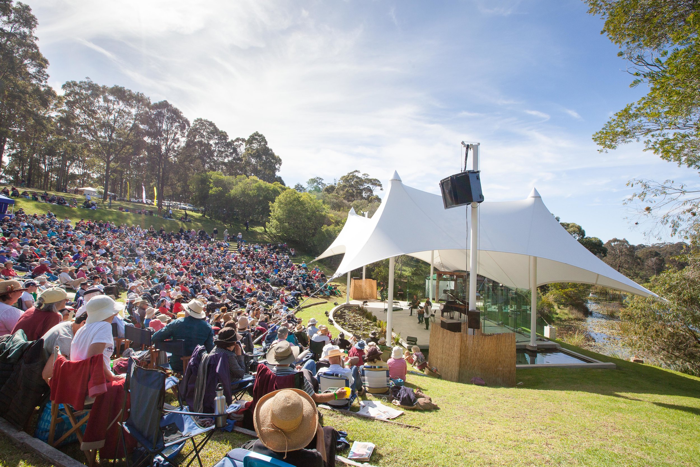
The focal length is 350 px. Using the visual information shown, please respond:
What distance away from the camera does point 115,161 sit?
129 ft

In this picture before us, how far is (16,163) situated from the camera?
4375cm

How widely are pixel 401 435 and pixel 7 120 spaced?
36.5 meters

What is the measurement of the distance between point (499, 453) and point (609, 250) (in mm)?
47674

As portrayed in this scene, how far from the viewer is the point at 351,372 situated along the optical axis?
506cm

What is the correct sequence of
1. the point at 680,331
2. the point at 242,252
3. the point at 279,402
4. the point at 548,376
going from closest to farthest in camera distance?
the point at 279,402 → the point at 548,376 → the point at 680,331 → the point at 242,252

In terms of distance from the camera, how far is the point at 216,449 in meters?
3.29

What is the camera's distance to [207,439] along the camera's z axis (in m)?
2.79

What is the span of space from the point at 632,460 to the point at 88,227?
26.4 m

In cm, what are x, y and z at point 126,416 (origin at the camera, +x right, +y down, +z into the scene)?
(-193, 158, 302)

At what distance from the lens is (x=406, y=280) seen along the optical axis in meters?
26.3

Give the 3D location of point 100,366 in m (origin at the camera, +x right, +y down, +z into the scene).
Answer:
(-2.02, 1.08, 2.83)

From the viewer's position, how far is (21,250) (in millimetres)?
13641

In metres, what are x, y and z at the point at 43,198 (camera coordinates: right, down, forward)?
(-25.46, -2.91, 29.03)

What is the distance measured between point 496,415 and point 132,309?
27.3 feet

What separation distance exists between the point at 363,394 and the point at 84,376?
3.76m

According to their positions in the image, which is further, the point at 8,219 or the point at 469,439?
the point at 8,219

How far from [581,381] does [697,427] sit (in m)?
2.90

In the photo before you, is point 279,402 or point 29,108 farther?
point 29,108

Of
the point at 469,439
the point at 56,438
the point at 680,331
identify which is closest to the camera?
the point at 56,438

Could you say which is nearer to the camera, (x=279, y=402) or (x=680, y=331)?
(x=279, y=402)

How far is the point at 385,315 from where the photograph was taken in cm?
1633

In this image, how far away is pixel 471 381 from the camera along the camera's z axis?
8.03 metres
